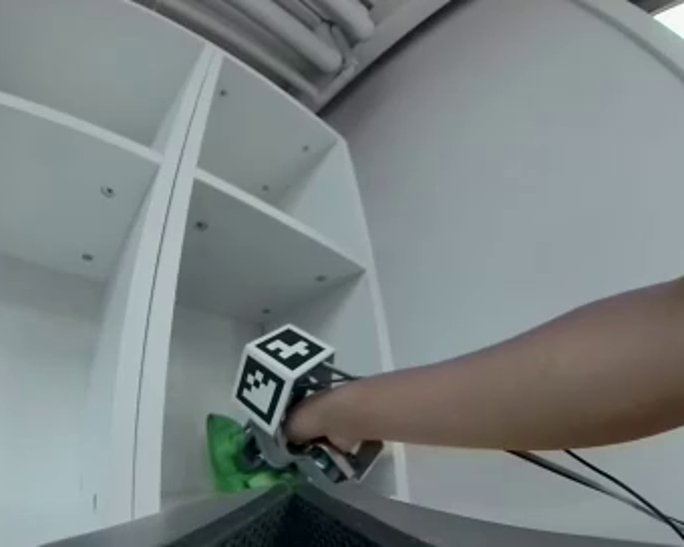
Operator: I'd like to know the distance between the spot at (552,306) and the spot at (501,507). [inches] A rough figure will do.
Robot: They're about 16 in apart.
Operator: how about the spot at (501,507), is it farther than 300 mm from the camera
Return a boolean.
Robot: True
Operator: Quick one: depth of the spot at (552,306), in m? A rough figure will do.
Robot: 0.57 m.
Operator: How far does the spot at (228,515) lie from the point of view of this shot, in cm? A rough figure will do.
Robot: The depth is 7 cm.
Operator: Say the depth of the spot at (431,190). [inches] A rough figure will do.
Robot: Depth: 34 in.
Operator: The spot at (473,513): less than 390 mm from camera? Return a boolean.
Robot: False
